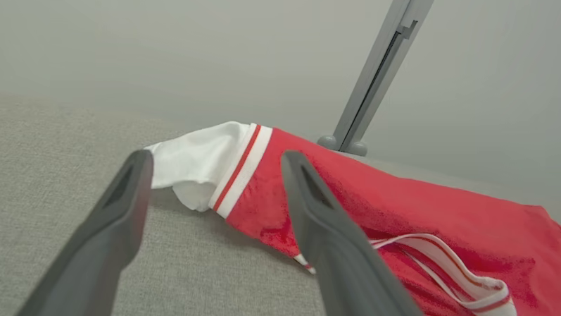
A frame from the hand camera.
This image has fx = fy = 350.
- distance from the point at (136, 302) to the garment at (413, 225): 19.4 cm
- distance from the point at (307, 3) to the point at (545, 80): 50.0 cm
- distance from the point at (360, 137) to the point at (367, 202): 52.4 cm
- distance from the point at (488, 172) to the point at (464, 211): 60.9 cm
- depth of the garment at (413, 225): 26.4 cm
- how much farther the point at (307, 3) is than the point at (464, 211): 27.9 cm
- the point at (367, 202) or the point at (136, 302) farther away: The point at (367, 202)
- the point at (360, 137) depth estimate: 77.0 cm
